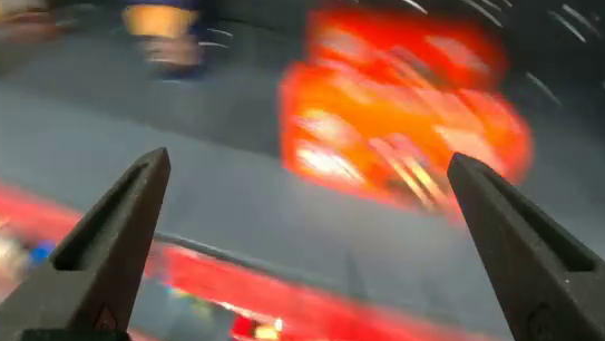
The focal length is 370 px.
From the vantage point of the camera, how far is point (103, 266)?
0.250ft

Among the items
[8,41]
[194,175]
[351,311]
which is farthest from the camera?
[8,41]

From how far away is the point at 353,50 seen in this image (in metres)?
0.394

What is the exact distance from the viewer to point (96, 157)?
377 mm

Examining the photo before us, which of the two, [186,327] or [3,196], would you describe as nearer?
[3,196]

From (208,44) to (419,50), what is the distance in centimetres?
27.4

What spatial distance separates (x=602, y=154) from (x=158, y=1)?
51.0cm

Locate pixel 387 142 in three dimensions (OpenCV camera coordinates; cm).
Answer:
(6.8, -2.3, 30.2)

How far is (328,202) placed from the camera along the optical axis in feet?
1.143

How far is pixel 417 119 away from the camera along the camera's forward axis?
280mm

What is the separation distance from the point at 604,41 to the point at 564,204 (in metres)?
0.168

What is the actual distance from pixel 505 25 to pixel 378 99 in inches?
8.07

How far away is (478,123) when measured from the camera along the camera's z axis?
0.276 meters

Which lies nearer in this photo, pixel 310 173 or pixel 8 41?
pixel 310 173

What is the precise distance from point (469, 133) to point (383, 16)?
0.171 meters

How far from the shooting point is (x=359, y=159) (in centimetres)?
32.6

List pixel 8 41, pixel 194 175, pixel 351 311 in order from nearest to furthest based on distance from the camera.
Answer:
pixel 351 311 → pixel 194 175 → pixel 8 41

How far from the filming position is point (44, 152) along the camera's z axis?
1.245 ft

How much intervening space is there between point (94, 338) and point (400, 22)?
376mm

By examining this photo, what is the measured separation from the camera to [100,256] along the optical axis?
7.8 cm

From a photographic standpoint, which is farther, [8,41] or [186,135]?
[8,41]

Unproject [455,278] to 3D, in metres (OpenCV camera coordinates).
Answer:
(0.123, 0.087, 0.303)

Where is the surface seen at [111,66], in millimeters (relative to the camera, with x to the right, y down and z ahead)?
(-257, -141, 487)
